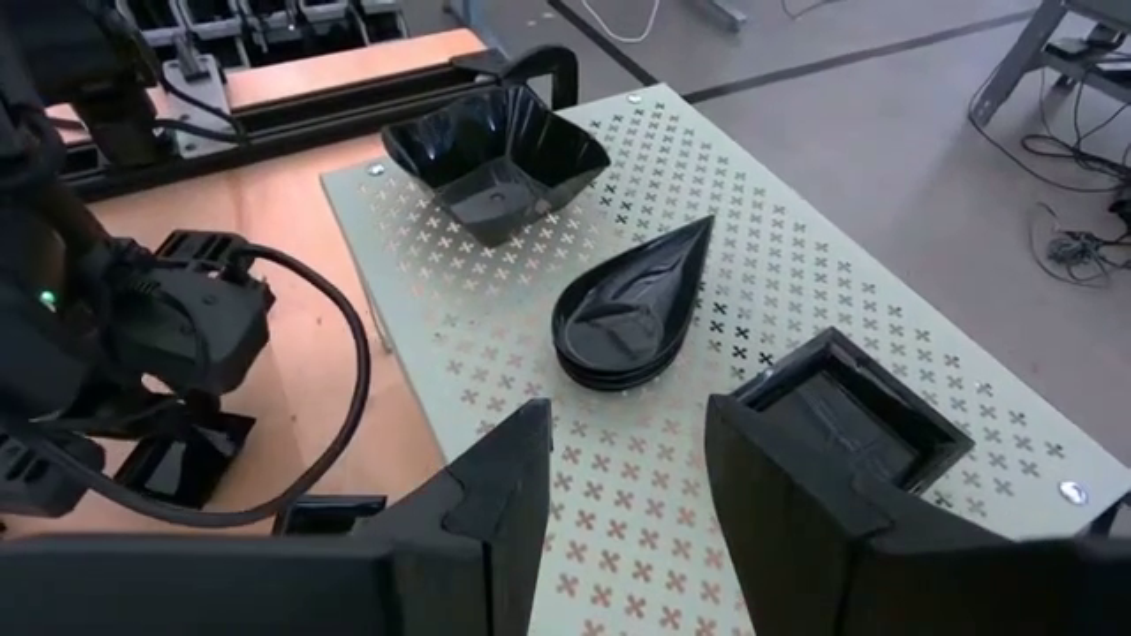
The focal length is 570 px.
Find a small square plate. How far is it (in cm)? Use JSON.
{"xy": [849, 424], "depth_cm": 20.3}
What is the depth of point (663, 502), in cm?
20.5
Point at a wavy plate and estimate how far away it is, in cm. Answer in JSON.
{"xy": [495, 158], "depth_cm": 31.9}
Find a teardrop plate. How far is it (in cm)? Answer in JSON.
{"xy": [630, 310], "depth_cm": 23.2}
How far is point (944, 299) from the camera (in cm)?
164.1
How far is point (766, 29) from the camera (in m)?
2.710
